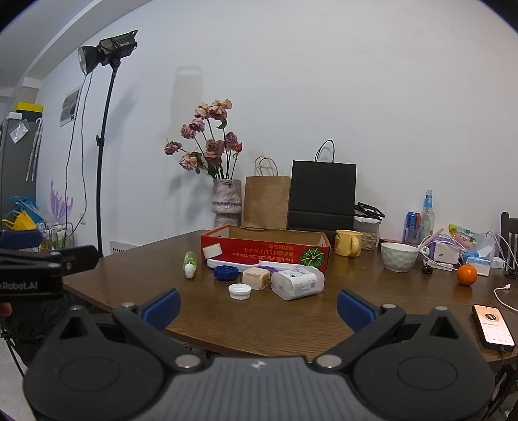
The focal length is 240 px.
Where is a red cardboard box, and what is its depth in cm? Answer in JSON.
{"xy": [272, 244], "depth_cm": 58.6}
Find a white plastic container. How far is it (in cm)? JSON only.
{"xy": [295, 282], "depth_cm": 42.0}
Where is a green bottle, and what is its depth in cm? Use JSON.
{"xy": [189, 260], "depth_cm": 54.1}
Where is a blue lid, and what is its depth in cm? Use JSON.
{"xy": [225, 272], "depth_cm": 50.3}
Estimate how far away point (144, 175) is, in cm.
126.7
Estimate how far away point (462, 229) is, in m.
0.769
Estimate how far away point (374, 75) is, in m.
0.835
